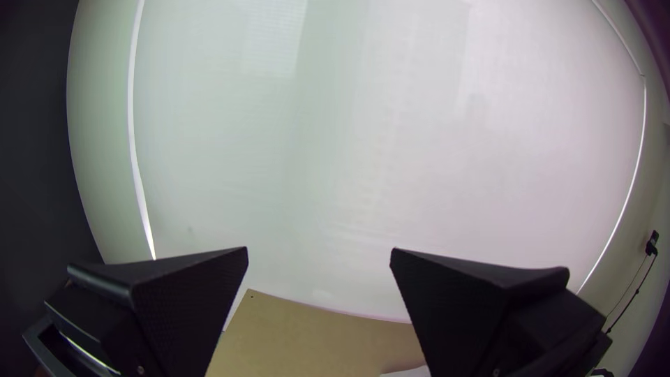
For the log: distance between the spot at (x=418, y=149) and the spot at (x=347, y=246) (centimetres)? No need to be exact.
27 centimetres

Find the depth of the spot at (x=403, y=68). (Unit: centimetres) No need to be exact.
39 centimetres

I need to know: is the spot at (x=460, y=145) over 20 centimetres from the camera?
yes

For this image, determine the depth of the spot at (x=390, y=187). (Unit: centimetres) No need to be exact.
49 centimetres

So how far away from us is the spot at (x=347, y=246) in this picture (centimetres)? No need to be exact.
56 centimetres

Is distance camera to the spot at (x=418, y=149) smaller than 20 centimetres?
no

